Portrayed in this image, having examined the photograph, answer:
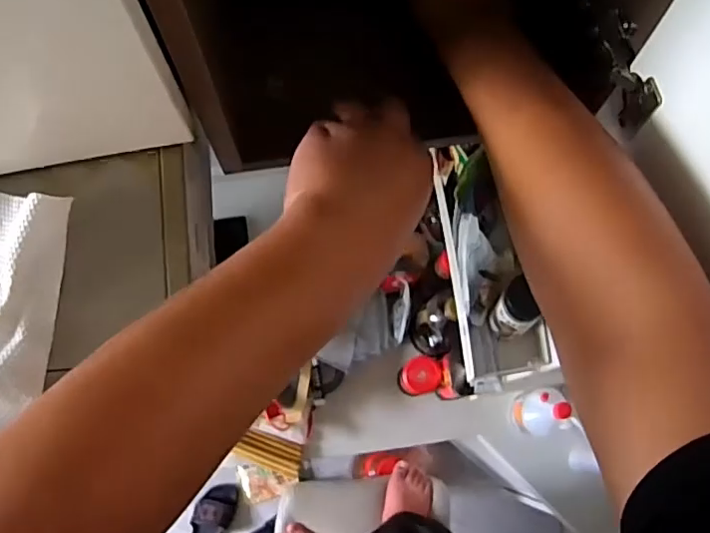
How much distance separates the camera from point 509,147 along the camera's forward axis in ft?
1.201

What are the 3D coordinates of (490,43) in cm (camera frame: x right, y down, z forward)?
(10.1, -15.7, 41.4)

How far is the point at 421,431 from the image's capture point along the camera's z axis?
1.184 meters

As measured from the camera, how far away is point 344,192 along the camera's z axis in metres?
0.347

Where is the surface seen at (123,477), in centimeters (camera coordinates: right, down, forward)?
(-9.7, 9.2, 23.9)

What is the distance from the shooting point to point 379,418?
1117 mm

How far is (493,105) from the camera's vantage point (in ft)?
1.242

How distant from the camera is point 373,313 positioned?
1.085 m

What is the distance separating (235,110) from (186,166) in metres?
0.101

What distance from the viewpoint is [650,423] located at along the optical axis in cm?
26.1

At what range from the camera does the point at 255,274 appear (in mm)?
308

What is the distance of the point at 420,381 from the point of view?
3.328 ft

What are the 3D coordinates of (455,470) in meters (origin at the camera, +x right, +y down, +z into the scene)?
(0.293, 0.570, 1.647)
